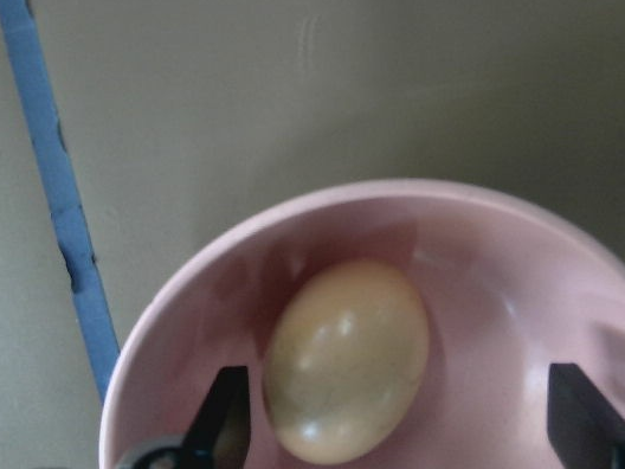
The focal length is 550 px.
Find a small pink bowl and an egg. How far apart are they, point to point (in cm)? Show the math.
Small pink bowl: at (522, 291), depth ~ 14.9 cm
Egg: at (348, 345), depth ~ 13.9 cm
Offset in the image plane ~ 4.9 cm
Depth offset = 14.9 - 13.9 = 1.0 cm
Distance = sqrt(offset in the image plane**2 + depth offset**2) = sqrt(4.9**2 + 1.0**2) = 5.0 cm
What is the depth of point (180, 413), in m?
0.141
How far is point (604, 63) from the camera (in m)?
0.161
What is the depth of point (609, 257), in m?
0.117
